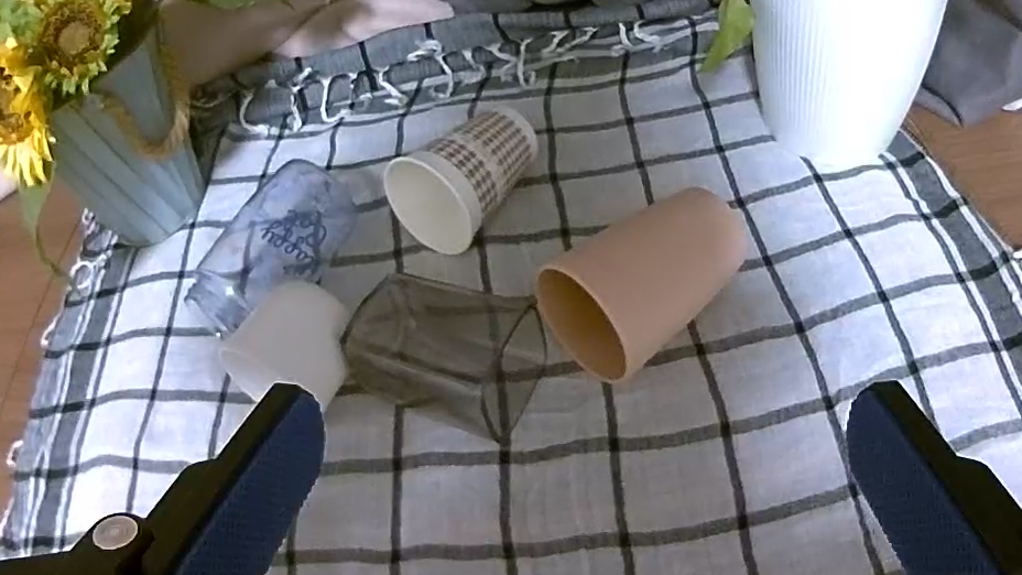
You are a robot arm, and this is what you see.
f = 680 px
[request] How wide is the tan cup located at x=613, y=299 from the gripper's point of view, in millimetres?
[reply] 65 millimetres
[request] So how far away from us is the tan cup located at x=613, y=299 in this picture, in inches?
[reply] 12.7 inches
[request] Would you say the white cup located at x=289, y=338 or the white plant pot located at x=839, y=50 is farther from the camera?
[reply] The white plant pot
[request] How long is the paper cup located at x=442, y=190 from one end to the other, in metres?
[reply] 0.104 metres
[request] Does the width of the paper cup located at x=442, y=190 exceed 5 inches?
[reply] No
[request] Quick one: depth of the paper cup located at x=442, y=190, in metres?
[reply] 0.407 metres
